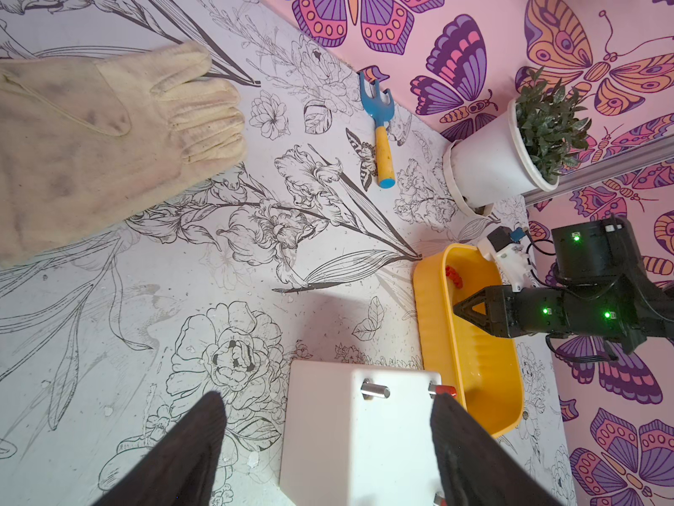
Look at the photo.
When point column 29, row 346 and point column 221, row 170 are compared by distance to the camera, the closer is point column 29, row 346.
Measured from the camera, the farther of point column 282, row 150 and point column 318, row 490 is point column 282, row 150.
A straight line from point column 318, row 490 to point column 74, row 413 would be 18.6 cm long.
The segment joining point column 221, row 170 and point column 282, row 150 has a length of 9.1 cm.
